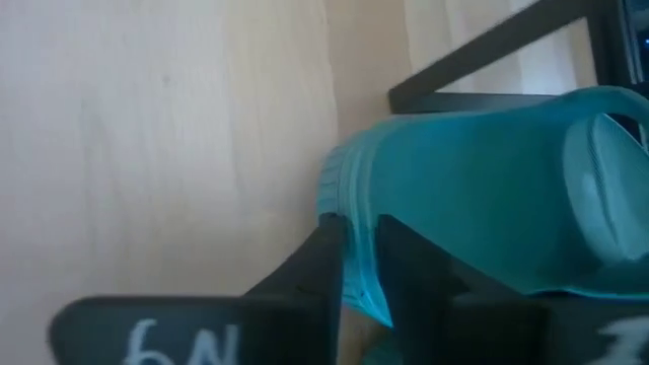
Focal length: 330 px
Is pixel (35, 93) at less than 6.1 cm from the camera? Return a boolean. False
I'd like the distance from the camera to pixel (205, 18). 12.5 cm.
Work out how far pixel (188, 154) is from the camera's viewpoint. 11.7 cm.
